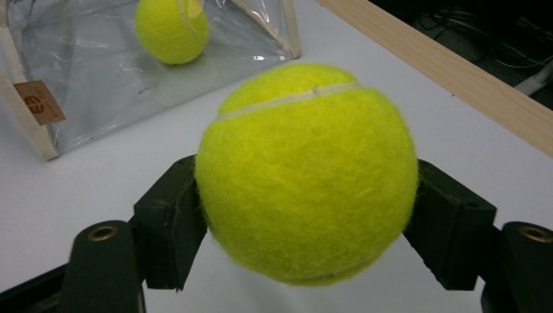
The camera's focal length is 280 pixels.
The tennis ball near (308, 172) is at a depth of 2.5 in.
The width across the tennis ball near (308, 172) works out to 2.2 in.
